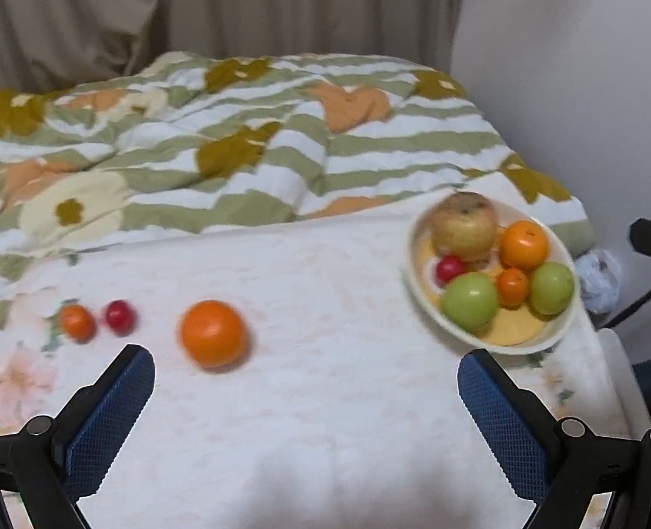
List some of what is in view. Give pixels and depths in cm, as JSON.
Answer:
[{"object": "loose orange", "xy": [213, 332], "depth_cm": 27.3}, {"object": "white tablecloth", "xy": [310, 444], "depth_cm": 26.0}]

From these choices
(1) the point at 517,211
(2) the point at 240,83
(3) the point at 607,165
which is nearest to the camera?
(1) the point at 517,211

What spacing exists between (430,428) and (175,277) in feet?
0.926

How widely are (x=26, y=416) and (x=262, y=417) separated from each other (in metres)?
0.241

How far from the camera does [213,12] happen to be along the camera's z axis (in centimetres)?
105.0

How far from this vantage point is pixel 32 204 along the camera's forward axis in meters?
0.601

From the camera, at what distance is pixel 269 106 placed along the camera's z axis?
2.920 feet

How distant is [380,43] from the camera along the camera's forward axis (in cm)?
129.1

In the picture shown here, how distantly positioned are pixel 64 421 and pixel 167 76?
1192mm

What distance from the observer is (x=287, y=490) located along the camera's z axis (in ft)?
0.774

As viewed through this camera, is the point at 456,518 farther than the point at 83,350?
No

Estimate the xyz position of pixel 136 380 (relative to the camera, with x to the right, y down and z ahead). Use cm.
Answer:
(-5.5, 3.5, 9.3)

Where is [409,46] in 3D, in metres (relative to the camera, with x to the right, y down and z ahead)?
(0.364, -0.911, 1.300)

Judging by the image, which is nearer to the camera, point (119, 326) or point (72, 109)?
point (119, 326)

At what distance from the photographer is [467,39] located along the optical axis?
1.064 m

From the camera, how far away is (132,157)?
75.0cm

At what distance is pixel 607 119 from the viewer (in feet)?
1.992

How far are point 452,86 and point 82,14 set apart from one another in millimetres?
1309
